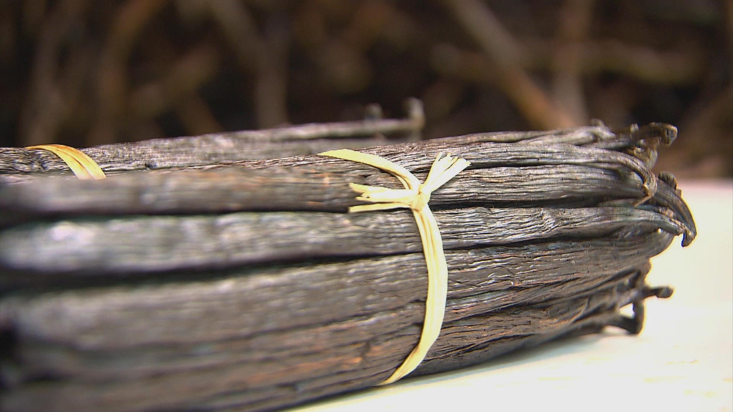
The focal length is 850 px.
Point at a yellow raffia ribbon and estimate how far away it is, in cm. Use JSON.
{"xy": [425, 227], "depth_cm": 17.0}
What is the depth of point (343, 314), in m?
0.159
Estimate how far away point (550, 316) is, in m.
0.192
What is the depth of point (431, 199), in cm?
17.5
